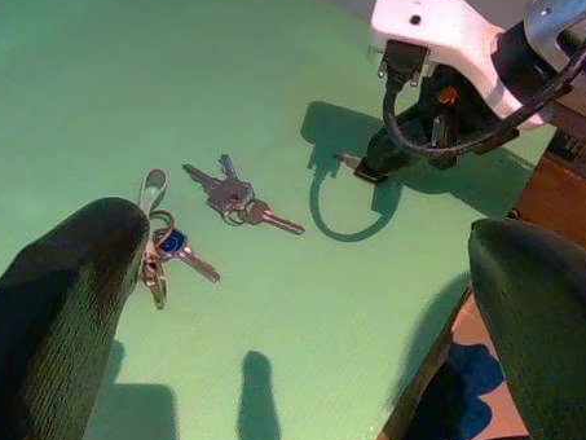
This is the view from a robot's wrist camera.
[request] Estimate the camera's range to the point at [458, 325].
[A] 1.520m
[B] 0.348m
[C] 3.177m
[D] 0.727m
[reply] B
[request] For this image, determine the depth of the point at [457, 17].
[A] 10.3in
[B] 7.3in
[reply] A
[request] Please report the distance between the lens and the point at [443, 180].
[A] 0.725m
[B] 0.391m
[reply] B
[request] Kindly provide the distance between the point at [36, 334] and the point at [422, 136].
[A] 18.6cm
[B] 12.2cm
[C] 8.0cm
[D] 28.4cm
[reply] D
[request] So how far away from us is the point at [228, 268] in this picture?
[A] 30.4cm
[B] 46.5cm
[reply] A
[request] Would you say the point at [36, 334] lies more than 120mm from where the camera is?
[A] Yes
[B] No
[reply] B
